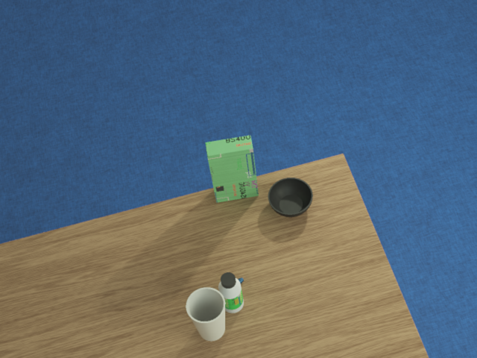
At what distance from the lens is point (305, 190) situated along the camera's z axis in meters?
1.894

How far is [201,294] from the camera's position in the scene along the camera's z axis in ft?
5.540

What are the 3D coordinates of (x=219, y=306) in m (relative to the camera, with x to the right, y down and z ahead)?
(-0.038, 0.255, 1.709)

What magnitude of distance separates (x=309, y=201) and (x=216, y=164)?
22.8cm

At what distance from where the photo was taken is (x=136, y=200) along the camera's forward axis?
2780 mm

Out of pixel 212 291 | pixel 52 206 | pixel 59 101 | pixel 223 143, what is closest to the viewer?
pixel 212 291

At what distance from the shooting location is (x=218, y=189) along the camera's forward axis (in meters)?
1.878

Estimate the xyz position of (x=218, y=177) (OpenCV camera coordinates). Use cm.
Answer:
(-4.4, -0.4, 184.2)

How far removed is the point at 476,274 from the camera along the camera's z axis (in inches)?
99.15

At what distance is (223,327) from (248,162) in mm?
350

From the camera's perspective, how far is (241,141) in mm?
1793

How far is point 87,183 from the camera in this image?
283.7 centimetres

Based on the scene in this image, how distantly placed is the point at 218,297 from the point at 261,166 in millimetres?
1166

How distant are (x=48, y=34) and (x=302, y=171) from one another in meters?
1.657

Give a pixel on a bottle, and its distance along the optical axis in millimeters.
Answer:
[231, 292], 1697 millimeters

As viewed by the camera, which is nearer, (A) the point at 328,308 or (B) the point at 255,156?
(A) the point at 328,308

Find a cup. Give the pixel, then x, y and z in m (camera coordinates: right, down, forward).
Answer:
(207, 310), at (-0.063, 0.266, 1.735)

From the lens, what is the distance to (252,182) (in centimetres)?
187.5

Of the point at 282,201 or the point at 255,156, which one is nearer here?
the point at 282,201
